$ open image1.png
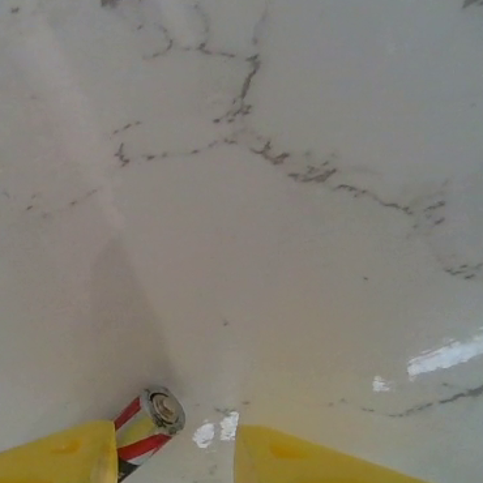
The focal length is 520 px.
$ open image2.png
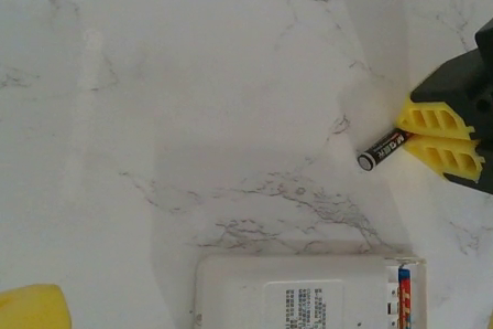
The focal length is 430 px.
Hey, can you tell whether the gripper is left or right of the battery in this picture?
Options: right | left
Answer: left
